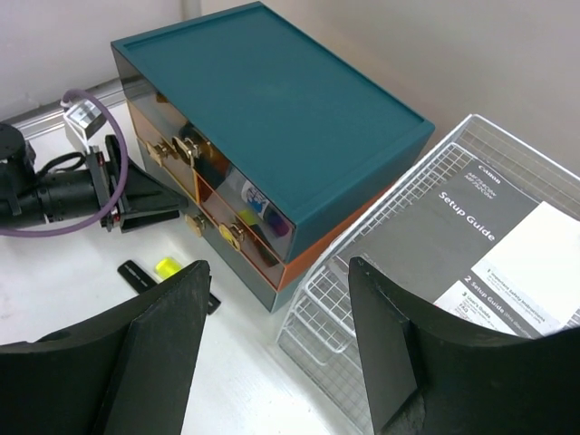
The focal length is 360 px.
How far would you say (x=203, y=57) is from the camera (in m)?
0.430

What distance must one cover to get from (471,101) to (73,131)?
0.493 meters

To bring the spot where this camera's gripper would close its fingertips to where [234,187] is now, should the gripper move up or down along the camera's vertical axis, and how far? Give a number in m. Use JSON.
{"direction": "up", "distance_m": 0.053}

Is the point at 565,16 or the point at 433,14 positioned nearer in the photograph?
the point at 565,16

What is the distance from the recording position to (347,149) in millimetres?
377

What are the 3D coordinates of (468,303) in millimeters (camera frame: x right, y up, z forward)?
(154, -72, 310)

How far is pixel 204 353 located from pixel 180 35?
0.405 metres

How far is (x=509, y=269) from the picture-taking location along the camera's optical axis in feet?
1.098

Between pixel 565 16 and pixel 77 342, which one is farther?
pixel 565 16

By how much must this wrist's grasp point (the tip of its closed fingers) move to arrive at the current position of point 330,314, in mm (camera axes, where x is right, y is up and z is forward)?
(37, -60, 151)

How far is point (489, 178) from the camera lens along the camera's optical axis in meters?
0.405

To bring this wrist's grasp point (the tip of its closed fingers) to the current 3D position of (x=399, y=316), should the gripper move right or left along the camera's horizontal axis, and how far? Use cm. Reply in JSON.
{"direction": "right", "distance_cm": 3.1}

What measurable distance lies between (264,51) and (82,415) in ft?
1.527

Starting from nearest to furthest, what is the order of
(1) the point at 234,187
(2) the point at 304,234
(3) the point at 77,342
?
1. (3) the point at 77,342
2. (2) the point at 304,234
3. (1) the point at 234,187

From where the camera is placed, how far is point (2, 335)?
0.434 metres

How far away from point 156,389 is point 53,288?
1.582 feet

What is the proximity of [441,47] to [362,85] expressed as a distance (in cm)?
11.5

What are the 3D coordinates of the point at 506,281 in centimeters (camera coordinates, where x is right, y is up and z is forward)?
(19.7, -5.7, 32.7)

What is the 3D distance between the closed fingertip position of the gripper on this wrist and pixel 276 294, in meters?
0.298

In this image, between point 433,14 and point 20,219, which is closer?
point 20,219

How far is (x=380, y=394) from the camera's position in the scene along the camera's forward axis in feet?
0.322

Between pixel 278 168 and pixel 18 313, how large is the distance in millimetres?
390

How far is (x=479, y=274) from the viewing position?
1.080ft

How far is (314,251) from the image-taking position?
40.7 cm

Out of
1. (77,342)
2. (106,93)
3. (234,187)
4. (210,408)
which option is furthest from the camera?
(106,93)

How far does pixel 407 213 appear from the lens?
357 mm

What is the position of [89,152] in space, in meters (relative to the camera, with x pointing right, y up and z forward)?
(-0.235, 0.078, 0.413)
